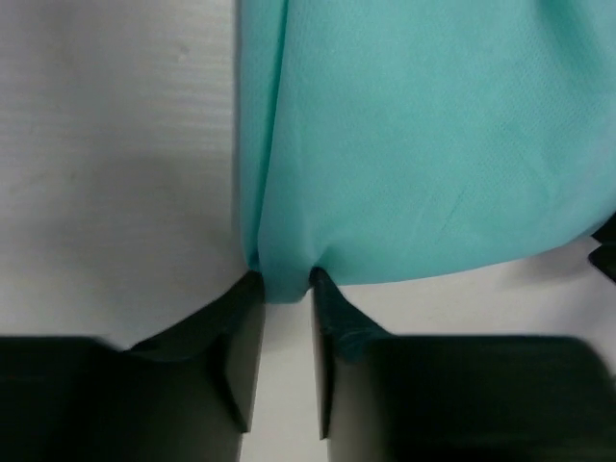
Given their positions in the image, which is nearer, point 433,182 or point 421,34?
point 421,34

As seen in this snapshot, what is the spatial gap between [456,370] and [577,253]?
0.287 meters

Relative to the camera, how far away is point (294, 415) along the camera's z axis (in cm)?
22.0

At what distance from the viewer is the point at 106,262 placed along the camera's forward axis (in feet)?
0.397

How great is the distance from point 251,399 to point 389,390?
99 mm

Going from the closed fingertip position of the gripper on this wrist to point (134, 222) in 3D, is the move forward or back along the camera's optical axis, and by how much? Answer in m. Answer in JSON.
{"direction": "back", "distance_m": 0.032}

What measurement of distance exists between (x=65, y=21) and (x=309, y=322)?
143mm

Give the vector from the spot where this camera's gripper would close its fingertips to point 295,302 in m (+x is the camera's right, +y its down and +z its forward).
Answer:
(0.003, 0.012, 0.013)

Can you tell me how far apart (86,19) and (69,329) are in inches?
3.82

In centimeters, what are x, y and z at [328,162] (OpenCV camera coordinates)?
(1.0, -2.5, 13.2)

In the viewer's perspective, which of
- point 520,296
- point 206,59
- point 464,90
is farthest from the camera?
point 520,296

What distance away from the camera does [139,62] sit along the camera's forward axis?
3.75 inches

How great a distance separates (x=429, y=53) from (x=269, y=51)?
5.4cm

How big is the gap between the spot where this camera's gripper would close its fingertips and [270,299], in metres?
0.012

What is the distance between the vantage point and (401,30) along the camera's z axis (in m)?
0.113

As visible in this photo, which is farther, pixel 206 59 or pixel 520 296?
pixel 520 296

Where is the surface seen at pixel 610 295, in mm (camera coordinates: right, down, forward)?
(275, 54, 331)

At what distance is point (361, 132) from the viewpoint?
0.426ft

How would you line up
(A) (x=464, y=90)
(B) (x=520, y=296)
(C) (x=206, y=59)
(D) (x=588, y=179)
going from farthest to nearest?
1. (B) (x=520, y=296)
2. (D) (x=588, y=179)
3. (A) (x=464, y=90)
4. (C) (x=206, y=59)

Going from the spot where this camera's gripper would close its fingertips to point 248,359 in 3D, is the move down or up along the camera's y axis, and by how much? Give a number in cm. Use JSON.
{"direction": "down", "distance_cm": 2.2}

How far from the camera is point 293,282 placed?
150 mm

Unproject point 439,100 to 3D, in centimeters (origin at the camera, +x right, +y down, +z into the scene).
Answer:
(5.0, -4.8, 13.4)

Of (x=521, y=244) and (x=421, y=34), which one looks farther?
(x=521, y=244)

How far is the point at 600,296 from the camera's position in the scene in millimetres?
322

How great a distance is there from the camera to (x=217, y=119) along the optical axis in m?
0.111

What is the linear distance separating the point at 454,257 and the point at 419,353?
17.0cm

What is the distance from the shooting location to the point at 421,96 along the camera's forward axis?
5.13 inches
